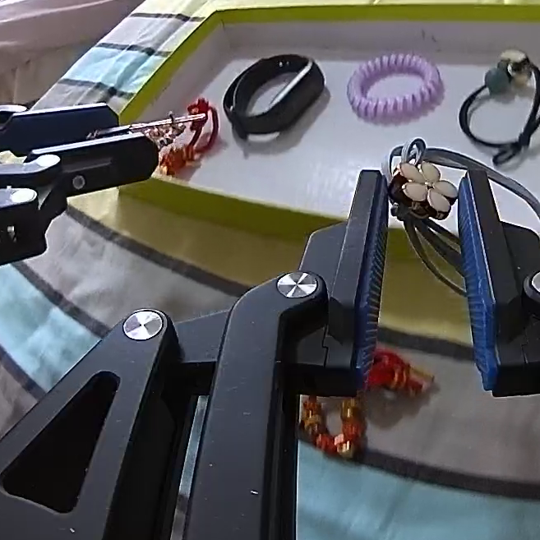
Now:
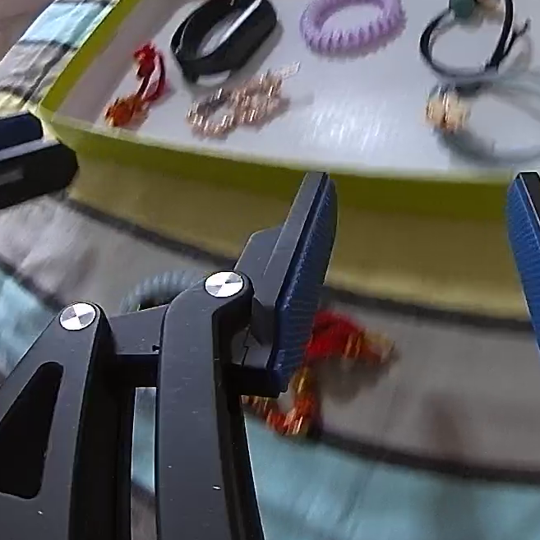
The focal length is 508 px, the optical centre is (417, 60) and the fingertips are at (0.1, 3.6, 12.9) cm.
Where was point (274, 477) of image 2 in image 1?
[321, 492]
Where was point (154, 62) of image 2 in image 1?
[207, 116]
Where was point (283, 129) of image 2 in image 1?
[332, 186]
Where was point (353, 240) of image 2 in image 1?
[397, 287]
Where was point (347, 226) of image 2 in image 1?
[392, 272]
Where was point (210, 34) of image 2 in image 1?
[259, 93]
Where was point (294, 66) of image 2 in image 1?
[341, 129]
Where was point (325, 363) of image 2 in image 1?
[370, 394]
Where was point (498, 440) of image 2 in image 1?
[522, 461]
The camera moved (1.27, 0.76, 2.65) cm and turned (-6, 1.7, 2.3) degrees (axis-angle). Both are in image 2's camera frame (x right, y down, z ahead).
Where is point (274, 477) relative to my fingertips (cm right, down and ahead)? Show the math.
Same point in image 1: (321, 492)
Lens distortion: too large to triangulate
Estimated depth ≈ 11.3 cm
Right of the camera ≈ -4.4 cm
Down from the camera ≈ 13.0 cm
Offset = (right, down, depth) - fingertips = (-4.4, 13.0, 11.3) - (0.1, 3.6, 12.9) = (-4.5, 9.4, -1.6) cm
Is that point where the fingertips would close? no
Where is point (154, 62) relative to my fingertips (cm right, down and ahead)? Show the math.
Same point in image 1: (207, 116)
Lens distortion: too large to triangulate
Estimated depth ≈ 25.3 cm
Right of the camera ≈ -14.5 cm
Down from the camera ≈ 0.1 cm
Offset = (right, down, depth) - fingertips = (-14.5, 0.1, 25.3) - (0.1, 3.6, 12.9) = (-14.6, -3.5, 12.4) cm
Is that point where the fingertips would close? no
